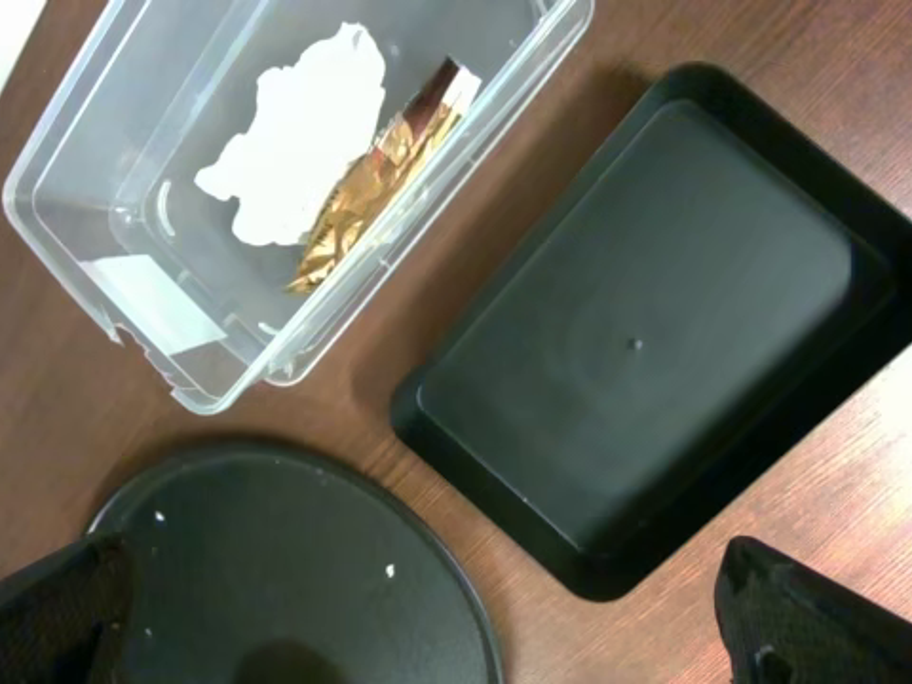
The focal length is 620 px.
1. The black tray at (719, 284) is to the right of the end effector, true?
Yes
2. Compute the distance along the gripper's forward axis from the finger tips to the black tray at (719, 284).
Around 27.4 centimetres to go.
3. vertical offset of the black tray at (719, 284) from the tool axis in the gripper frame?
The gripper should go 4.9 centimetres down.
